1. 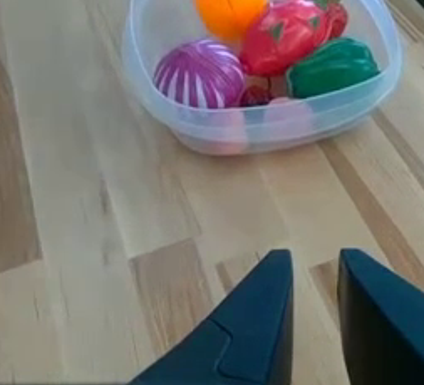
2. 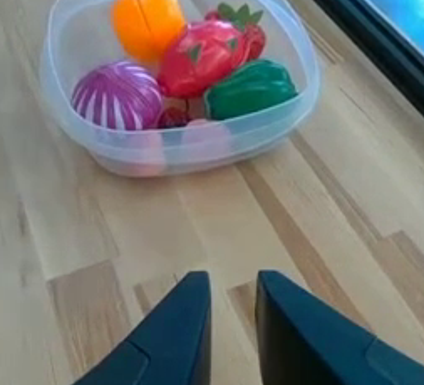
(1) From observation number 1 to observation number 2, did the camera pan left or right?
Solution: Right
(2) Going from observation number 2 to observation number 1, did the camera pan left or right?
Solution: Left
